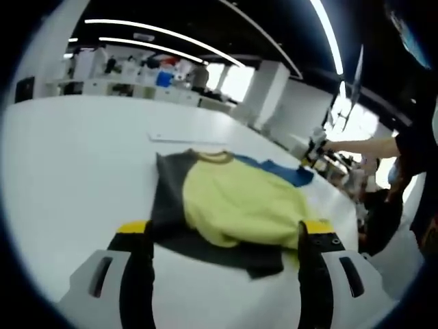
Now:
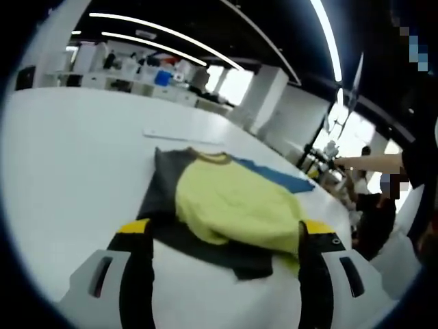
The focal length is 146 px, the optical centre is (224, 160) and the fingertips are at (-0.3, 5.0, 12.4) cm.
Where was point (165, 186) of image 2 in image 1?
[171, 191]
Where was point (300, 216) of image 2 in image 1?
[306, 213]
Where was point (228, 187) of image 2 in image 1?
[233, 187]
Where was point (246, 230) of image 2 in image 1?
[254, 230]
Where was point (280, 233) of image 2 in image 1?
[287, 231]
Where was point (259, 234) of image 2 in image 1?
[266, 233]
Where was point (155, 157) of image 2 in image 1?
[157, 163]
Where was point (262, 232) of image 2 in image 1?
[269, 230]
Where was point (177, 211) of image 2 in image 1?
[186, 217]
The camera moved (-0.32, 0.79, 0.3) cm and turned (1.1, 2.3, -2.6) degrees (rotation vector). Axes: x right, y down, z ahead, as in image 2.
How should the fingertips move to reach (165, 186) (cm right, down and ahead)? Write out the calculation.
Same point in image 1: (171, 191)
Lens distortion: small
Without the rotation = (171, 191) rotated by (-1.1, -2.3, 2.6) degrees = (163, 192)
Shift in y = 192 − 186 = 6 px, too small to triangulate
Depth by eye ≈ 20.4 cm
Right of the camera ≈ -8.9 cm
Down from the camera ≈ 3.9 cm
From the fingertips = (right, down, depth) − fingertips = (-8.9, 3.9, 20.4) − (-0.3, 5.0, 12.4) = (-8.6, -1.1, 8.0) cm
Would the fingertips close on that exact spot? no
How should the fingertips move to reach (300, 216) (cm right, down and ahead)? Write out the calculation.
Same point in image 1: (306, 213)
Lens distortion: too large to triangulate
Depth by eye ≈ 25.4 cm
Right of the camera ≈ 15.6 cm
Down from the camera ≈ 11.3 cm
From the fingertips = (right, down, depth) − fingertips = (15.6, 11.3, 25.4) − (-0.3, 5.0, 12.4) = (15.9, 6.3, 13.0) cm
Would the fingertips close on that exact spot? no
